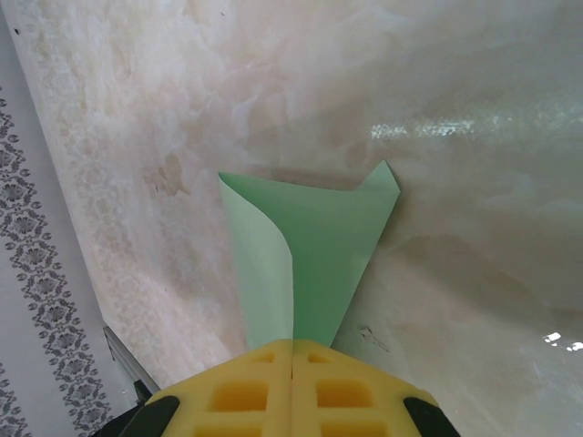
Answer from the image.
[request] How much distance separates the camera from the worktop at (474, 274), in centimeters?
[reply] It's roughly 9.6cm from the lens.
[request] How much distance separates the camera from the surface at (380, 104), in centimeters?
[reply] It's roughly 10.3cm from the lens.
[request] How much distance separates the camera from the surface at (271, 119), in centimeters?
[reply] It's roughly 14.1cm from the lens.
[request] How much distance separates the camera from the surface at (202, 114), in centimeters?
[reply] It's roughly 18.0cm from the lens.
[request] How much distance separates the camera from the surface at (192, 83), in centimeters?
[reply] It's roughly 17.8cm from the lens.
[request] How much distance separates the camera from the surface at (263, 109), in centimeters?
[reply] It's roughly 14.3cm from the lens.
